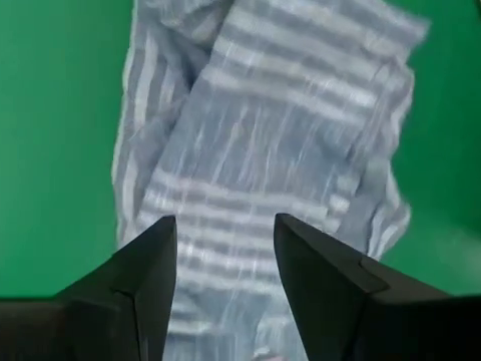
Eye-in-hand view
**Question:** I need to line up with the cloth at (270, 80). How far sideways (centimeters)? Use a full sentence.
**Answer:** The side-to-side move that centers the gripper on the cloth is 3.7 cm to the right.

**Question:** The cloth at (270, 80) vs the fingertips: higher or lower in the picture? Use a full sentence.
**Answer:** The cloth at (270, 80) is higher in the picture.

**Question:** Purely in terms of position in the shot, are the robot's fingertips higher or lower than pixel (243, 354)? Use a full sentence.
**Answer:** The robot's fingertips are higher in the shot.

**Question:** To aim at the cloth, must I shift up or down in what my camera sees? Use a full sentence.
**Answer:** To aim directly at the cloth, the end effector must shift, in its own camera frame, up.

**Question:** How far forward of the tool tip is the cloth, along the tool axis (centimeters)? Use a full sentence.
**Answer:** Depth-wise, along the approach, the cloth lies in front of the fingers by 11.4 cm.

